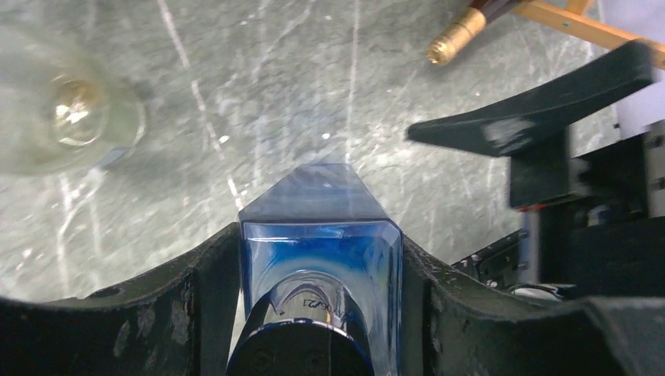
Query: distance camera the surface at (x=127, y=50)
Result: I'd estimate 31.6 cm.
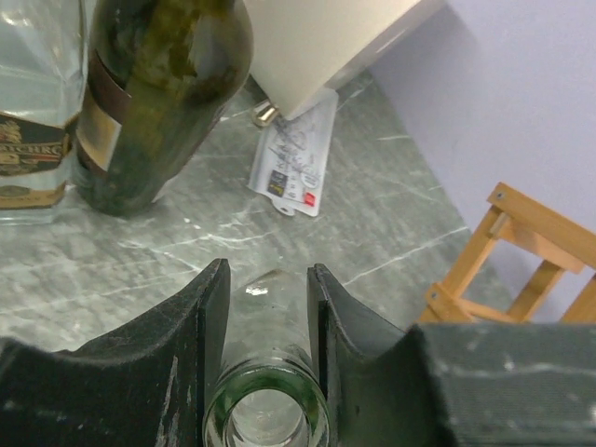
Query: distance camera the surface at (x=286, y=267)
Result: I'd estimate 39.6 cm.
